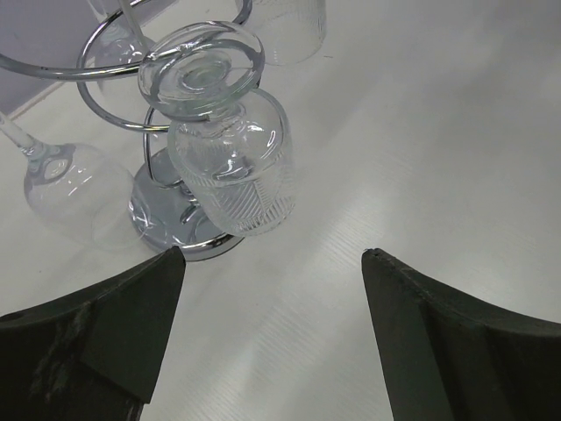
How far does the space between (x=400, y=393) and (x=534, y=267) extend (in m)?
0.323

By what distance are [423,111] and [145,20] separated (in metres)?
0.444

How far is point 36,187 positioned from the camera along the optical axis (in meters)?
0.245

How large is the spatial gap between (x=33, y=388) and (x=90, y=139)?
44.0 cm

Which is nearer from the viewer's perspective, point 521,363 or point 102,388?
point 521,363

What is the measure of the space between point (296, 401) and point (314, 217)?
180mm

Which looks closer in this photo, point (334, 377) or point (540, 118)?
point (334, 377)

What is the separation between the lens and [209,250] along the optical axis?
350mm

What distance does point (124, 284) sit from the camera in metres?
0.100

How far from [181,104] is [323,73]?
0.367 metres

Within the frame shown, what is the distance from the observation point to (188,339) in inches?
12.81

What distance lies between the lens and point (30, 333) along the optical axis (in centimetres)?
6.3

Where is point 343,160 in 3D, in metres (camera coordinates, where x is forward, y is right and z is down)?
(0.407, 0.071, -0.064)

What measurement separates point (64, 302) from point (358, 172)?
35.1 centimetres

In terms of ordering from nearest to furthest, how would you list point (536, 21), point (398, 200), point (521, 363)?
1. point (521, 363)
2. point (398, 200)
3. point (536, 21)

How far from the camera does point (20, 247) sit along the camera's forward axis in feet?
1.225

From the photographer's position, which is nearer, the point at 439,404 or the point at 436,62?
the point at 439,404

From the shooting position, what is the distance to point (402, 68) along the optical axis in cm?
46.8

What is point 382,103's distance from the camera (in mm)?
442

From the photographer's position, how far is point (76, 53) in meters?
0.488

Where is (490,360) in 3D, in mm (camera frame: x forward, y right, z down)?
(63, 38, 27)

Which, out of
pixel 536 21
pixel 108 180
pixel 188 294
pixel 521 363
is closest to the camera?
pixel 521 363

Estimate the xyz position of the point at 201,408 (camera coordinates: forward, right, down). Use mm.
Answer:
(300, -72, 171)
